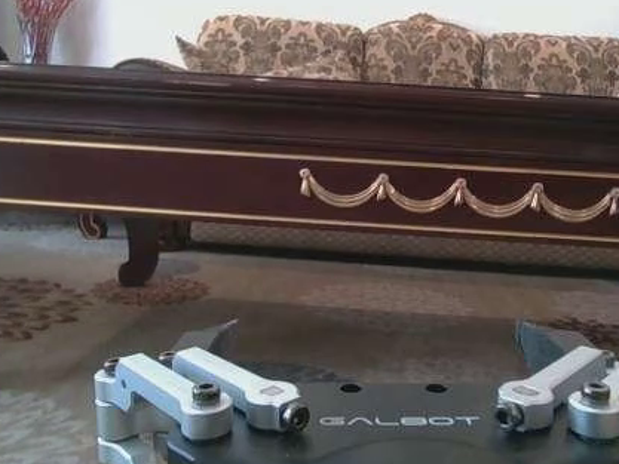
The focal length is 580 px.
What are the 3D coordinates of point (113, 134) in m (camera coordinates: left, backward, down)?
(0.279, -0.846, -0.141)

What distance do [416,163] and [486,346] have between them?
2.006ft

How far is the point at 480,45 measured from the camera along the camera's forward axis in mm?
2492

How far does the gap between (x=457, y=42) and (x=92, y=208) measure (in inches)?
80.39

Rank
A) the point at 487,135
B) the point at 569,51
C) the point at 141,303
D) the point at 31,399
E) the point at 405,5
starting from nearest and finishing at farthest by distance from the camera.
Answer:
1. the point at 487,135
2. the point at 31,399
3. the point at 141,303
4. the point at 569,51
5. the point at 405,5

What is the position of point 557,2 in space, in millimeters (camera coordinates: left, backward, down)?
(-1186, -2640, -1102)

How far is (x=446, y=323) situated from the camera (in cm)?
140.0

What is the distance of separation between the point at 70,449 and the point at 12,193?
0.375 meters

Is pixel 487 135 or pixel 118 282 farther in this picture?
pixel 118 282

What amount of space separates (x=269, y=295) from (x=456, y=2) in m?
1.884

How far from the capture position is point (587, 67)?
236.4 cm

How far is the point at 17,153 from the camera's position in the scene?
34.20 inches

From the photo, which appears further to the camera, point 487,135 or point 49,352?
point 49,352

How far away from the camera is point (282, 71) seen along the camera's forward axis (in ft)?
7.851

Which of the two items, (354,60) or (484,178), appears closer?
(484,178)

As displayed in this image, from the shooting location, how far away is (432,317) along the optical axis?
143.8 centimetres

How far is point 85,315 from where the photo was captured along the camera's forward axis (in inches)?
53.61

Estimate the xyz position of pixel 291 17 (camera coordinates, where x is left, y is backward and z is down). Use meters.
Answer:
(0.086, -2.799, -1.054)

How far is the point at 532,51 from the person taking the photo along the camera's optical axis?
2404 mm

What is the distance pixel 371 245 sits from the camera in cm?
199.7

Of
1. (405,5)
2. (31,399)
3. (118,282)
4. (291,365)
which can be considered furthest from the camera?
(405,5)

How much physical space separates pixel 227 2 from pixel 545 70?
1.537 metres

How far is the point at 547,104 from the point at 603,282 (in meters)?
1.397
